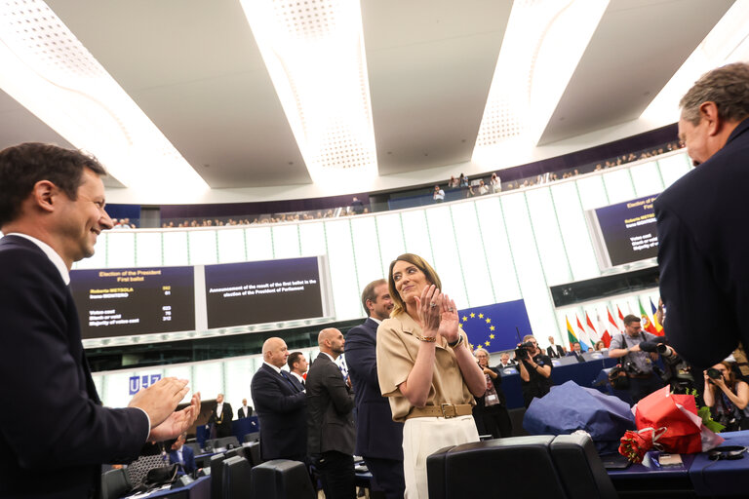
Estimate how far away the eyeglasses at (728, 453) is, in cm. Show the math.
Opposite edges: (707, 453), (746, 452)
Real size ≈ 12.7 cm
Size in pixels = √((746 - 707)² + (453 - 452)²) = 39 px
Focal length ≈ 470 px
Depth = focal length · real size / size in pixels = 470 · 12.7 / 39 = 153.1 cm
